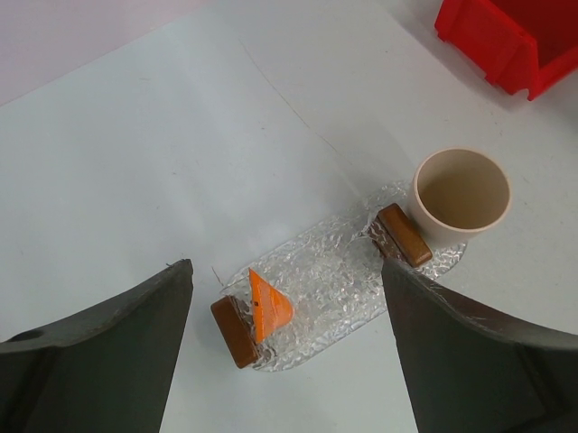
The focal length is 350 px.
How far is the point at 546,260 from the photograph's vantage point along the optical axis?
371mm

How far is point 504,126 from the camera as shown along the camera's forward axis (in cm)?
42.8

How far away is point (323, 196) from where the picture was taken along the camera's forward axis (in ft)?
1.360

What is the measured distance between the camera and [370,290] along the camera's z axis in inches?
14.57

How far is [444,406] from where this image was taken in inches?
3.54

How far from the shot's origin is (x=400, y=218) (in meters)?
0.312

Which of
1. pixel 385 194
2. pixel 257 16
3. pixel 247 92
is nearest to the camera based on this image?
pixel 385 194

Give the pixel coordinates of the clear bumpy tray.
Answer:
[347, 271]

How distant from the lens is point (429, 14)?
496mm

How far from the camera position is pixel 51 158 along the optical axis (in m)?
0.460

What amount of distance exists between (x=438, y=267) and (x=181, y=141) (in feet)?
1.128

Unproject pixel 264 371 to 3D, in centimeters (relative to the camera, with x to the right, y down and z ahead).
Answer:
(-2.8, 15.3, 35.5)

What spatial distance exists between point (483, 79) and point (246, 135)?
0.316 meters

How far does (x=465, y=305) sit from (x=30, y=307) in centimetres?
46.4

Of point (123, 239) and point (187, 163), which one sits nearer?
point (123, 239)

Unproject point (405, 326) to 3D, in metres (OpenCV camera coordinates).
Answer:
(0.039, 0.037, 0.120)

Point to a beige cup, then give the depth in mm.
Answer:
(461, 194), 343 mm

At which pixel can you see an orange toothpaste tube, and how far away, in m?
(268, 307), 0.238 m

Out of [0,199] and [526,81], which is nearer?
[526,81]

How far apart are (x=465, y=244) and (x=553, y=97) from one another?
0.233m
